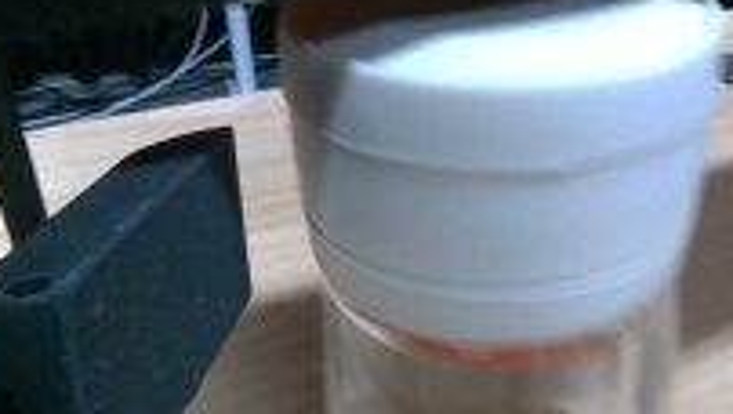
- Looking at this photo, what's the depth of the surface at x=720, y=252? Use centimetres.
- 30 centimeters
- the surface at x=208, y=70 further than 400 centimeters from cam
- No
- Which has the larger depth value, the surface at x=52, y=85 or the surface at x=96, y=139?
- The surface at x=52, y=85
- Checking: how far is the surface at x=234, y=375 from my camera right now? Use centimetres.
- 26 centimeters
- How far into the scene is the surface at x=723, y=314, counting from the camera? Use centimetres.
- 27 centimeters
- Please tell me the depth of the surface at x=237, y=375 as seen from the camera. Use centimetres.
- 26 centimeters
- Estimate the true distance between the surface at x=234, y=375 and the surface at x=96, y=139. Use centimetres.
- 19 centimeters
